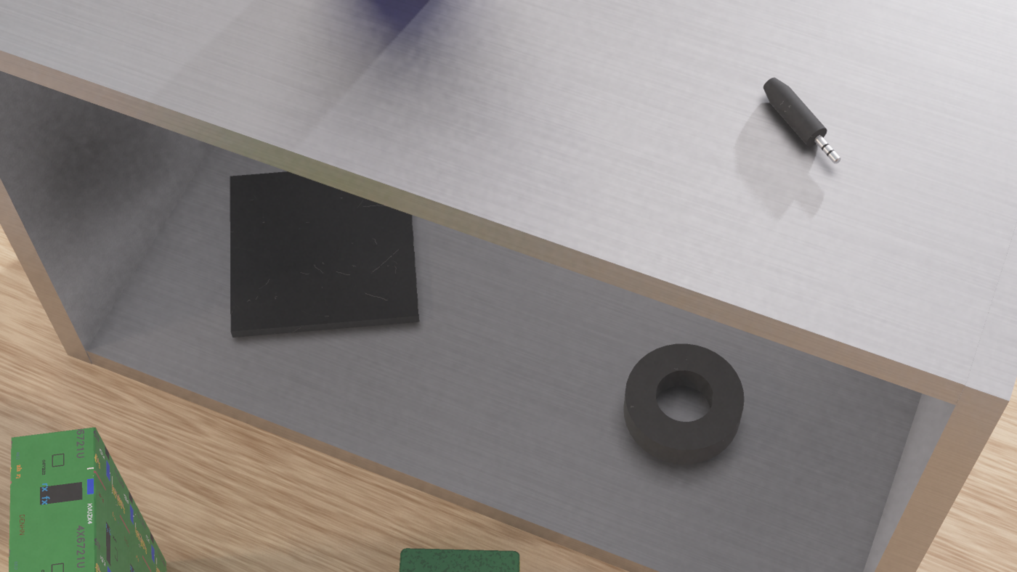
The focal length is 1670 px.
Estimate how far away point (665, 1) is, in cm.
71.6
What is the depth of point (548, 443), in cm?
93.6
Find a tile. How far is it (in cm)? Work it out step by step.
Location: (316, 258)
Opposite edges: (230, 256), (413, 243)
Size in pixels = √((413 − 230)² + (256 − 243)²) = 183 px
Physical size ≈ 10.9 cm
Distance from the camera = focal length × physical size / size in pixels = 1670 × 10.9 / 183 = 99.5 cm
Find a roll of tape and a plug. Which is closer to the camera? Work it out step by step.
Roll of tape: at (693, 374), depth ≈ 93.9 cm
Plug: at (798, 116), depth ≈ 67.2 cm
Comparison: 67.2 < 93.9
Answer: plug
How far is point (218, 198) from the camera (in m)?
1.022
